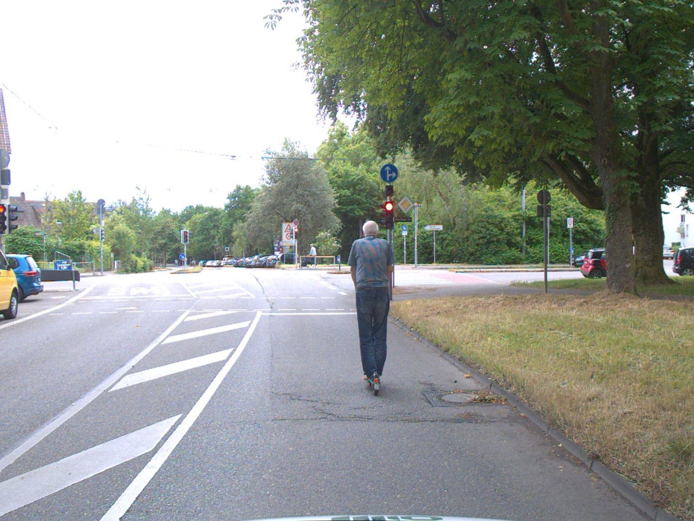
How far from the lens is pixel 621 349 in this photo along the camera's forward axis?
841cm

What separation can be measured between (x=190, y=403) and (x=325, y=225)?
55.6 metres

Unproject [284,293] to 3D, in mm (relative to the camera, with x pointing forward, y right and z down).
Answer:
(26845, -2404, 1196)

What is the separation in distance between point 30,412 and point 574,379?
5521 mm

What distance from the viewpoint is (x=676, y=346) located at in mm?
8309

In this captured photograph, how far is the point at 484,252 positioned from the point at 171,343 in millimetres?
43323

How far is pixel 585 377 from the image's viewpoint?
7.18 meters

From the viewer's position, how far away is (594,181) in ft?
79.6

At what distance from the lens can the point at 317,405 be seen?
744 centimetres

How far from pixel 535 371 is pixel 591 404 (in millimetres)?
1525

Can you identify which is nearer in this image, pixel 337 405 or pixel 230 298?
pixel 337 405

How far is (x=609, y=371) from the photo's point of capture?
7.17 metres

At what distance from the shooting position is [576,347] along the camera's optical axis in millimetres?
9005

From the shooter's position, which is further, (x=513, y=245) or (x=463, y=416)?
(x=513, y=245)

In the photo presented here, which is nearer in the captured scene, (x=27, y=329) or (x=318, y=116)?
(x=27, y=329)

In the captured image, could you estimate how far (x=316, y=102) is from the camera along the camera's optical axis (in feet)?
82.3

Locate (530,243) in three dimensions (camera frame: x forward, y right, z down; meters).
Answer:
(54.79, 14.39, -1.28)

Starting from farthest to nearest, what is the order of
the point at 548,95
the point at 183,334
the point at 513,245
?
the point at 513,245 > the point at 548,95 > the point at 183,334

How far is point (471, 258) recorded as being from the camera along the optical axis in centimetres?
5381

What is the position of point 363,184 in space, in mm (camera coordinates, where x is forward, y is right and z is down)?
(72737, 1727, -7525)

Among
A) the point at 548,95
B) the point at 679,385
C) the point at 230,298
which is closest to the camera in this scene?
the point at 679,385

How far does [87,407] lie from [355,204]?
212 feet

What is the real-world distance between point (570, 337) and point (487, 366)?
1.82m
